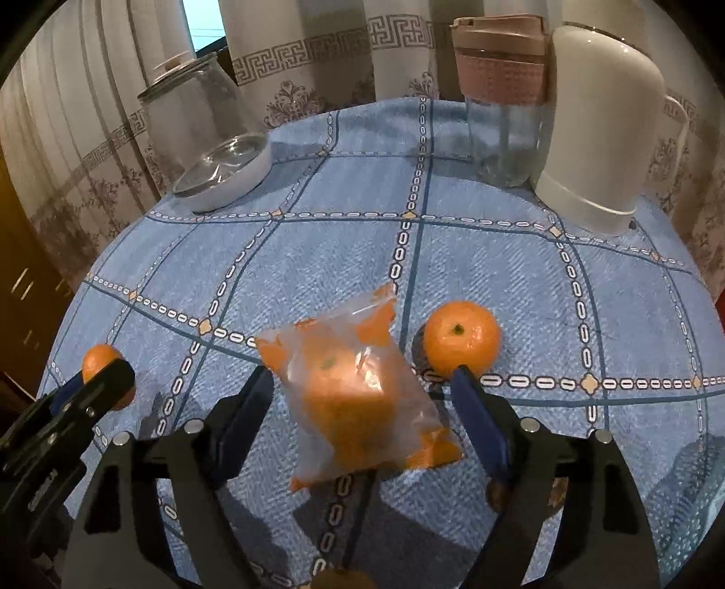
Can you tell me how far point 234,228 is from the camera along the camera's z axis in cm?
25.5

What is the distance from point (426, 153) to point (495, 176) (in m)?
0.088

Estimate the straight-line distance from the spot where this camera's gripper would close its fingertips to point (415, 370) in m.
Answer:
0.032

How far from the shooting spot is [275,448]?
12.7 cm

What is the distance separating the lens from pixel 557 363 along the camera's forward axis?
123 millimetres

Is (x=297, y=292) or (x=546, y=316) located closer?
(x=546, y=316)

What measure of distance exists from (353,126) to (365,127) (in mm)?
18

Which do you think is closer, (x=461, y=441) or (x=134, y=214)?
(x=461, y=441)

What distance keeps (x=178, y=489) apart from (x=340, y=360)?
7.2cm

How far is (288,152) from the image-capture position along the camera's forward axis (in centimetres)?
35.2

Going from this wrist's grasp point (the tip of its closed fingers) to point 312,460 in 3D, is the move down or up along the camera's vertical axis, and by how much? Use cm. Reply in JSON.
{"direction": "down", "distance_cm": 3.2}

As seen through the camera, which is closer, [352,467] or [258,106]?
[352,467]

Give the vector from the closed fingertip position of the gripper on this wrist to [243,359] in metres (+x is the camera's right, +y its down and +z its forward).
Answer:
(-0.074, 0.003, 0.034)

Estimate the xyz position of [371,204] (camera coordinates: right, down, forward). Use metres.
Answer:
(0.011, -0.081, 0.237)

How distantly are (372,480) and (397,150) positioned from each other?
32.8 cm

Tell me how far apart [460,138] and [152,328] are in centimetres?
39.0

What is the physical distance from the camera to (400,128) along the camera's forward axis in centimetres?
30.9

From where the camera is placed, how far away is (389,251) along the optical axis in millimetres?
194

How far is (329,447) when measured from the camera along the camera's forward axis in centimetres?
9.7

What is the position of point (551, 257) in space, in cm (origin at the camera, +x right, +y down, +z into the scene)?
(14.0, -2.9, 16.6)

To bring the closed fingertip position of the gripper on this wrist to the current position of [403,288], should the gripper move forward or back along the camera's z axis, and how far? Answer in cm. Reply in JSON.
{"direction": "forward", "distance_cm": 4.3}

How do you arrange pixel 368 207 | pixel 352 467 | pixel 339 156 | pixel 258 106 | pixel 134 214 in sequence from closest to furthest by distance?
pixel 352 467
pixel 368 207
pixel 339 156
pixel 258 106
pixel 134 214

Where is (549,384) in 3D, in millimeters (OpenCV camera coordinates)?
(102, 47, 118)

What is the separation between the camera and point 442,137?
297 mm

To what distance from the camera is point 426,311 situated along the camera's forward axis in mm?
160

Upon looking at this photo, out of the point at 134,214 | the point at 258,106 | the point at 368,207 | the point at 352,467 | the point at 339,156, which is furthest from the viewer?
the point at 134,214

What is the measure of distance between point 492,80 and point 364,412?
248mm
